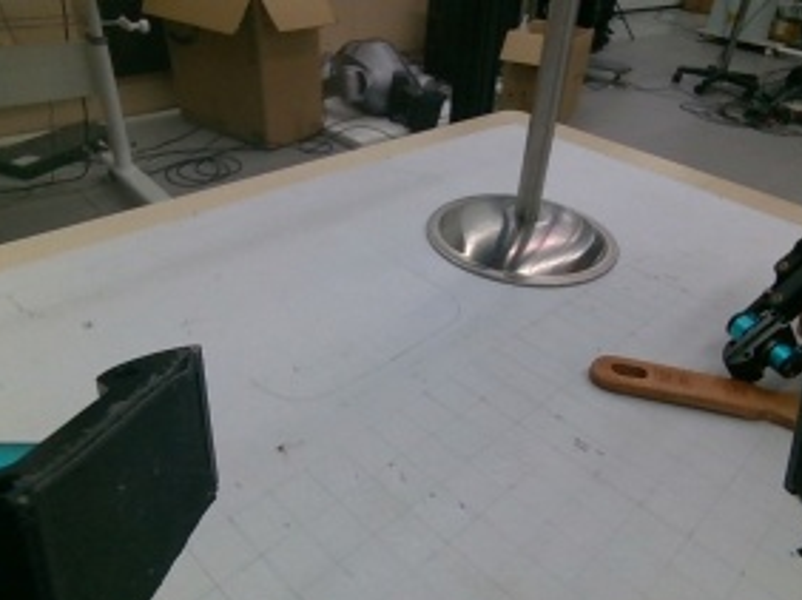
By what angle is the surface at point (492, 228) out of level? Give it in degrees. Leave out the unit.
4

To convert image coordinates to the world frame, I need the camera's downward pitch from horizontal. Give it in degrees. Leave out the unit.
33

